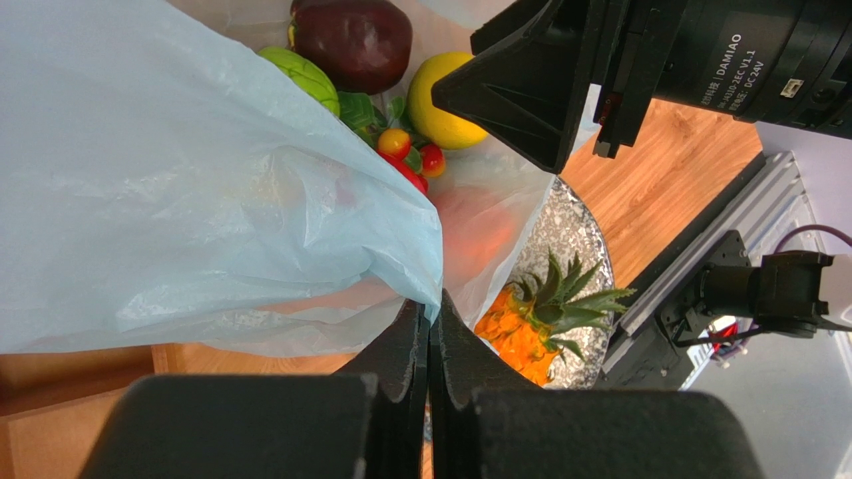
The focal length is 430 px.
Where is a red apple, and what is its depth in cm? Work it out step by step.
Pixel: (350, 34)
Endpoints: (292, 47), (411, 47)
Span in pixels = 411 - 292 = 119 px
Real span ≈ 8.2 cm
Distance from the camera = focal length × real span / span in pixels = 430 × 8.2 / 119 = 29.6 cm
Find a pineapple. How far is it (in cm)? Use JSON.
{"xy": [536, 311], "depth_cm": 33.7}
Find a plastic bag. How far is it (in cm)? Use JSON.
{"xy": [211, 221], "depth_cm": 14.3}
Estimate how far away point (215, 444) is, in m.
0.030
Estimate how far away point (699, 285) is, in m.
0.544
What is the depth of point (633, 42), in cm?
15.7
